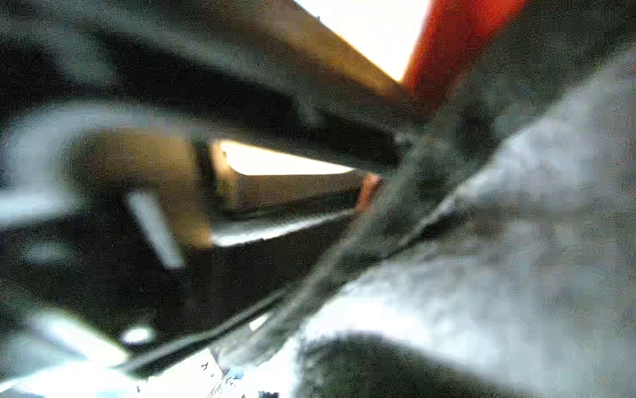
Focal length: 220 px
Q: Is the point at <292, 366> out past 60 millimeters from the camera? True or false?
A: True
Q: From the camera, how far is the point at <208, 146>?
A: 36 millimeters
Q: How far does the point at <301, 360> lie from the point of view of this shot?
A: 70 millimeters
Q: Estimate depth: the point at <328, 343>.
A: 67 millimeters
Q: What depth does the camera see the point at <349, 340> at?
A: 62 millimeters
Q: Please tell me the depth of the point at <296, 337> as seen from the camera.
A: 76 millimeters
